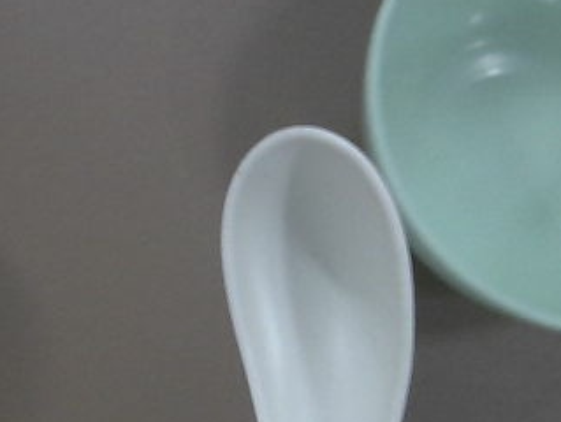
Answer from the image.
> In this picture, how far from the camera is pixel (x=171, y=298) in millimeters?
around 266 mm
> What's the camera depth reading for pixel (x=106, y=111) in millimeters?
around 276 mm
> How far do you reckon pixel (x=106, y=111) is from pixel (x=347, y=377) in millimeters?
around 146 mm
